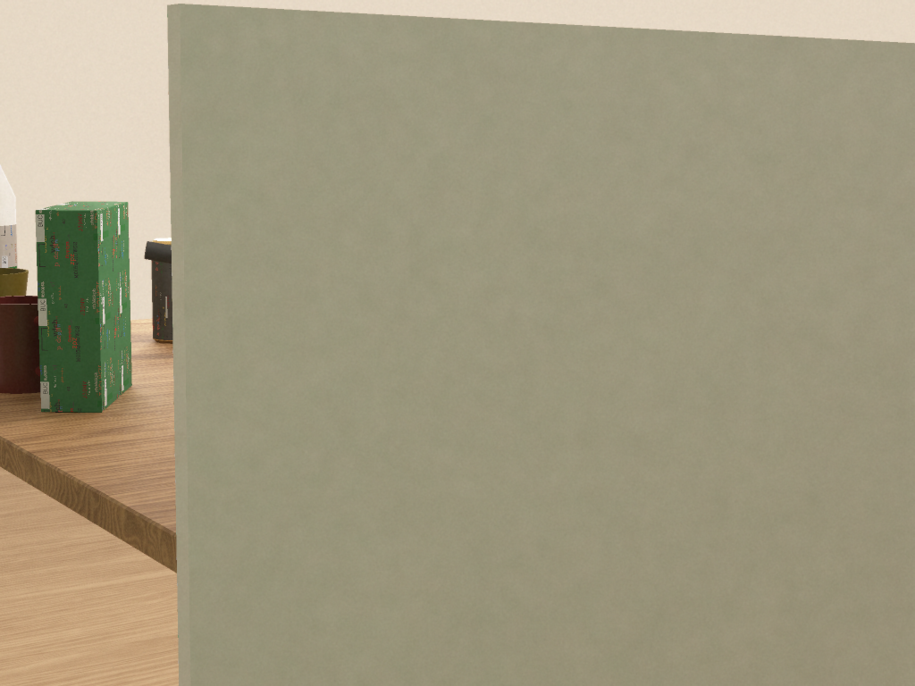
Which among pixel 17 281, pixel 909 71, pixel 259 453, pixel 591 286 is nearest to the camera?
pixel 259 453

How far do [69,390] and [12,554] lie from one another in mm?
2363

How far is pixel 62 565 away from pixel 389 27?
2.807 metres

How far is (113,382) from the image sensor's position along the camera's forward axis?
5.165 ft

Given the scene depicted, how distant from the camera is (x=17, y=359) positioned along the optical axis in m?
1.616

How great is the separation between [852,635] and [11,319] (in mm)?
919

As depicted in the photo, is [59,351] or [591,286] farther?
[59,351]

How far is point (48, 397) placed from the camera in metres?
1.520

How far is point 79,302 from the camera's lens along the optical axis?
150.6cm

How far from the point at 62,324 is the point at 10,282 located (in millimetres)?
396

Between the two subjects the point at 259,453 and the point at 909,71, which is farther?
the point at 909,71

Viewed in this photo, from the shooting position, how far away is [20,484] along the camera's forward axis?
14.494 feet

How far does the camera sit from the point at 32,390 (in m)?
1.625

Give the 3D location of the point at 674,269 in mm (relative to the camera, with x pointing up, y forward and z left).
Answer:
(62, 1271, -181)

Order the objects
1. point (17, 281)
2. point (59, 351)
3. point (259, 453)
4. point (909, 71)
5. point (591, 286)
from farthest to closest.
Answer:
point (17, 281)
point (59, 351)
point (909, 71)
point (591, 286)
point (259, 453)

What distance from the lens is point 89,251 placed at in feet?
4.918

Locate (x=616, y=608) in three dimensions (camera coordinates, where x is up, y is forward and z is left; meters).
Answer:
(-0.224, 1.283, -0.134)

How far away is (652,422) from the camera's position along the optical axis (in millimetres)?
1280

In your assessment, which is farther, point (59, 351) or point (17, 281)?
point (17, 281)

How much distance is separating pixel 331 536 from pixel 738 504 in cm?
41.8

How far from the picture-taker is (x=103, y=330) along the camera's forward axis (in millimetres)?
1526

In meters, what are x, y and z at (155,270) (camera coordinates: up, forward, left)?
(0.094, 1.969, 0.391)

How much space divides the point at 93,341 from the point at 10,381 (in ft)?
0.531
